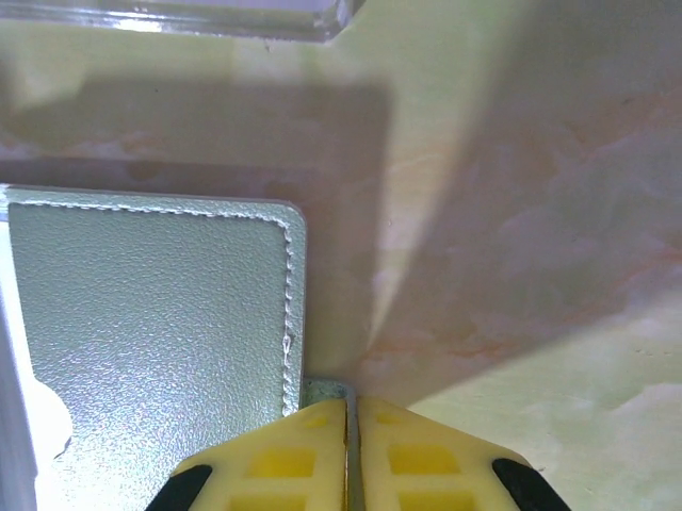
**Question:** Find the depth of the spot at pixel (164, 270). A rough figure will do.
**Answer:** about 8 cm

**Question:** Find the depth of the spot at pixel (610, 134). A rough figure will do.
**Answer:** about 8 cm

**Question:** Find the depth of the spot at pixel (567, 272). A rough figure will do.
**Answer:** about 8 cm

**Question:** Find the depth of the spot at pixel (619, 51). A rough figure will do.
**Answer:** about 7 cm

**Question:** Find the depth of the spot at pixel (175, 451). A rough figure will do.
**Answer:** about 9 cm

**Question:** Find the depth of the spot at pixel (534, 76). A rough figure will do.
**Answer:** about 8 cm

